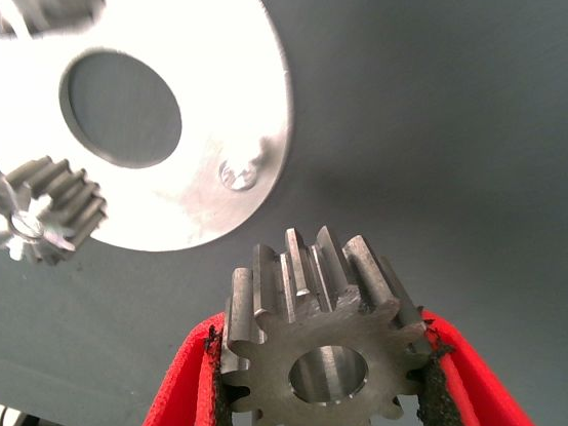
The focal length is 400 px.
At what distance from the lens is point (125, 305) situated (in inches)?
9.22

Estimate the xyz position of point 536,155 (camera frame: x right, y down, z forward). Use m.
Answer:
(0.105, -0.024, 0.161)

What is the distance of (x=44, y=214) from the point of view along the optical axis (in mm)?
160

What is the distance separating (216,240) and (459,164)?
11.9cm

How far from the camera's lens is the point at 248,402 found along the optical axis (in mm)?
80

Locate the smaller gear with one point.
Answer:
(324, 350)

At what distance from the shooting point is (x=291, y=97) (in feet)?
0.513

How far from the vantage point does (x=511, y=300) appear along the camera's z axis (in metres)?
0.201

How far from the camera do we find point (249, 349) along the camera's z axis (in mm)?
74

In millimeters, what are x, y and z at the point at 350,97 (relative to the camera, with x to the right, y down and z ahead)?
(26, -46, 157)

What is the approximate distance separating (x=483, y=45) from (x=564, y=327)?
15.8 centimetres

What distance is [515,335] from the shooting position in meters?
0.213

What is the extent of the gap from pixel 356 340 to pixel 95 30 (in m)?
0.144

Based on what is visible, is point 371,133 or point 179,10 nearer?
point 179,10

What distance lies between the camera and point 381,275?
0.260 feet

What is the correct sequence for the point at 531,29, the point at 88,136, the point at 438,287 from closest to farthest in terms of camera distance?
1. the point at 531,29
2. the point at 88,136
3. the point at 438,287

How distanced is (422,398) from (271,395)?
0.032 metres

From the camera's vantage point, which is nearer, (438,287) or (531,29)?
(531,29)
